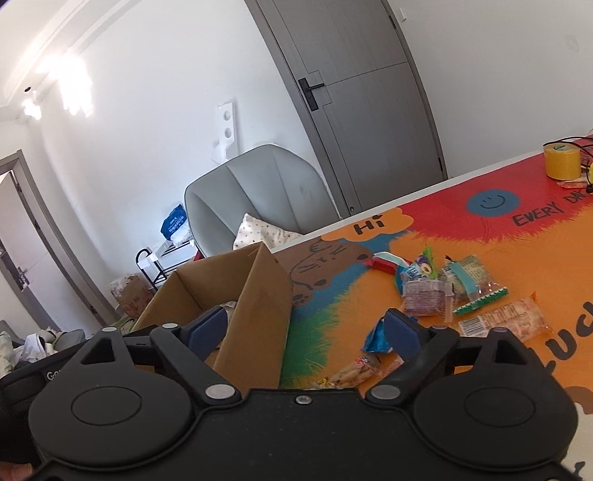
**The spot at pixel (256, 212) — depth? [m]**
about 0.94 m

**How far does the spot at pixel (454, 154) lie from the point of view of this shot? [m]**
about 1.56 m

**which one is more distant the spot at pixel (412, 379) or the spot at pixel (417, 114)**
the spot at pixel (417, 114)

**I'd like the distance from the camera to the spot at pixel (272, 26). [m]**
about 1.41 m

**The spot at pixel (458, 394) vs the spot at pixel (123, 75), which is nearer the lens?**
the spot at pixel (458, 394)

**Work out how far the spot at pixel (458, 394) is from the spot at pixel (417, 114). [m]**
about 1.98 m

